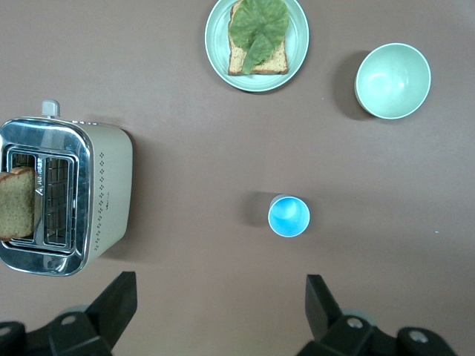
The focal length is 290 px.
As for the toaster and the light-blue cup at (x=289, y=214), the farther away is the light-blue cup.
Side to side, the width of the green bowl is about 13.2 cm.
